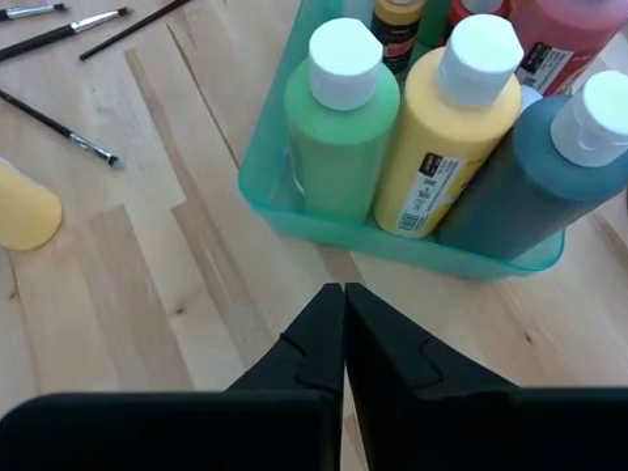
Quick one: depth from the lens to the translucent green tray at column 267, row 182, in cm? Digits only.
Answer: 30.0
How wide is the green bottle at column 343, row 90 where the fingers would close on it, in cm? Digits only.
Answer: 4.5
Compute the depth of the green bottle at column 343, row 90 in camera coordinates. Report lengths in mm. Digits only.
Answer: 157
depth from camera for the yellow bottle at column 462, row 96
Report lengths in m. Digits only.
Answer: 0.163
